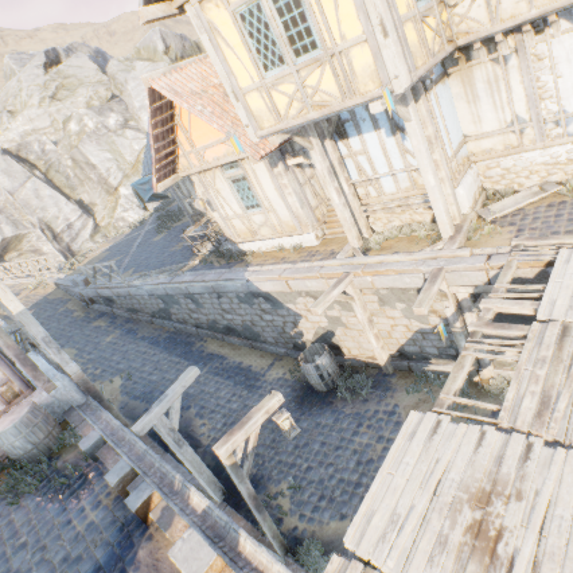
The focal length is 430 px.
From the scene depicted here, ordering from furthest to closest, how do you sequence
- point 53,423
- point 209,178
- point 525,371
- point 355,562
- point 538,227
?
point 209,178, point 53,423, point 538,227, point 525,371, point 355,562

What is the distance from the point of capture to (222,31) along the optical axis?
8.68m

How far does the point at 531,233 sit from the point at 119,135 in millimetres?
39838

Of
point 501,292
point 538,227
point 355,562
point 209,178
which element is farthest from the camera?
point 209,178

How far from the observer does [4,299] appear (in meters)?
10.7

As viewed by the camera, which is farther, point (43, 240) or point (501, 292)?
point (43, 240)

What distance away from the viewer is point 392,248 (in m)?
11.2

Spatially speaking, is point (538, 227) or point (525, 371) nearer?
point (525, 371)

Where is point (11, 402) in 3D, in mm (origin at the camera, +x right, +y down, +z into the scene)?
(-6349, 2660, 11201)

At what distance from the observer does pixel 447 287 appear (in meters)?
9.25

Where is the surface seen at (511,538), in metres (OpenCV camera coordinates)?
(2.32, 2.57, 4.36)

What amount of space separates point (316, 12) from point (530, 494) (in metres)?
7.97

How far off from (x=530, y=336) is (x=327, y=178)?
21.0ft

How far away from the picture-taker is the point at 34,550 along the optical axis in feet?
27.0

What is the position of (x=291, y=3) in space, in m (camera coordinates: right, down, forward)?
(0.10, -5.15, 7.50)

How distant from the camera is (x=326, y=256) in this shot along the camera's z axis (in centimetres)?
1270

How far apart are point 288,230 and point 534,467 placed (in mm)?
10596

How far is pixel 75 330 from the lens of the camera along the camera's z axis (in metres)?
21.3

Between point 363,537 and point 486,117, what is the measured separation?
9.65 m

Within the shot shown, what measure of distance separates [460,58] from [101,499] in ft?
38.9

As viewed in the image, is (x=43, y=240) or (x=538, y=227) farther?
(x=43, y=240)

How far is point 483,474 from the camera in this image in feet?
16.5

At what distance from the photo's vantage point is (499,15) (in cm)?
817
